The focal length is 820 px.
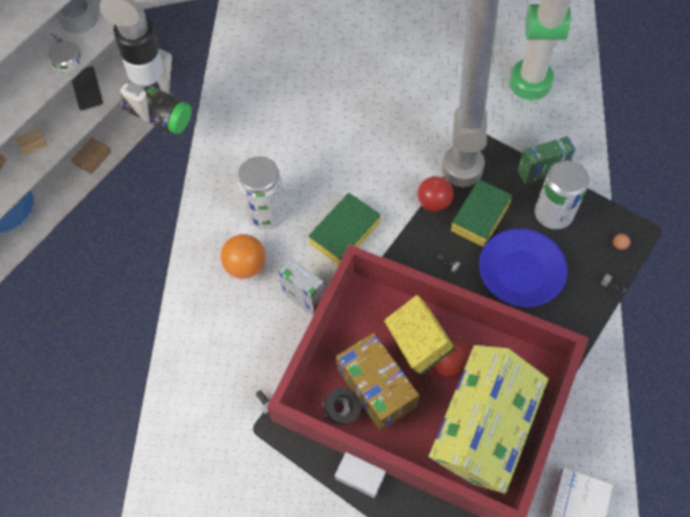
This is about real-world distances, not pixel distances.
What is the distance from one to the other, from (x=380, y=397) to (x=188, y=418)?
0.311 m

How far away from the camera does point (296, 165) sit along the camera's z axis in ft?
4.947

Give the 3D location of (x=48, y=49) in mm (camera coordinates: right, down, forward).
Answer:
(-826, -581, 2250)

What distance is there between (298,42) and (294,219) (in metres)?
0.405

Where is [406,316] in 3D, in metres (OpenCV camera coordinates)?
(0.096, 0.091, 1.301)

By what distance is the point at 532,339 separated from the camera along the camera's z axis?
1.323 metres

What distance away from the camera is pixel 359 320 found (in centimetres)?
136.5

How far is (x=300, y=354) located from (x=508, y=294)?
1.202ft

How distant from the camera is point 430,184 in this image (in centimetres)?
141.6

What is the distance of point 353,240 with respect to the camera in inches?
55.10

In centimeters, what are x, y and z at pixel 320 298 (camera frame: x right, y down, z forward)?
(-4.0, 6.6, 134.3)

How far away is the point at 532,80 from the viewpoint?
153.0 cm

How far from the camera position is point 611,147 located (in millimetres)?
2584

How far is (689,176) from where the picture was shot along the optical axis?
99.68 inches

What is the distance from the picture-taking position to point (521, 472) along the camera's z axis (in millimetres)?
1250
